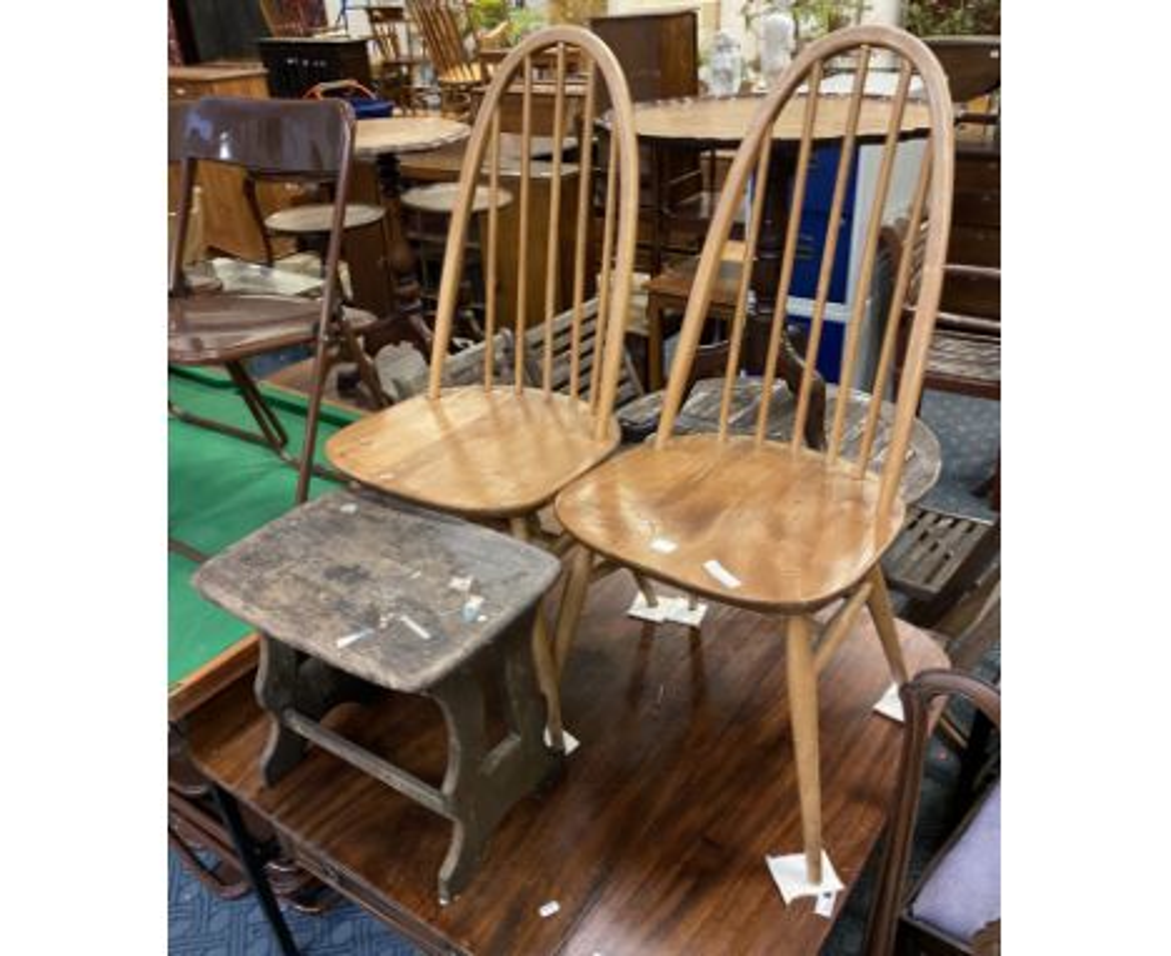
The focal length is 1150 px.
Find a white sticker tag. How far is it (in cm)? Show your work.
Pixel: (799, 877)
Endpoints: (769, 872), (844, 887)
Apparent size = sqrt((844 - 769)^2 + (887 - 872)^2) = 76 px
Actual size: about 8.5 cm
Distance from the camera = focal length * actual size / apparent size = 1150 * 8.5 / 76 = 128.6 cm
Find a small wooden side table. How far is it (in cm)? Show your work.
Pixel: (399, 636)
Endpoints: (273, 521), (534, 787)
Apparent size = sqrt((534 - 273)^2 + (787 - 521)^2) = 373 px
Actual size: about 40.6 cm
Distance from the camera = focal length * actual size / apparent size = 1150 * 40.6 / 373 = 125.2 cm
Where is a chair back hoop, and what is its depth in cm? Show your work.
Pixel: (922, 211)
Endpoints: (796, 451), (871, 26)
Apparent size = sqrt((871 - 796)^2 + (451 - 26)^2) = 432 px
Actual size: about 51.3 cm
Distance from the camera = focal length * actual size / apparent size = 1150 * 51.3 / 432 = 136.6 cm
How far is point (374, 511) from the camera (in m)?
1.39
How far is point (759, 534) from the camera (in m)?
1.28
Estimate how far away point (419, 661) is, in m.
1.12
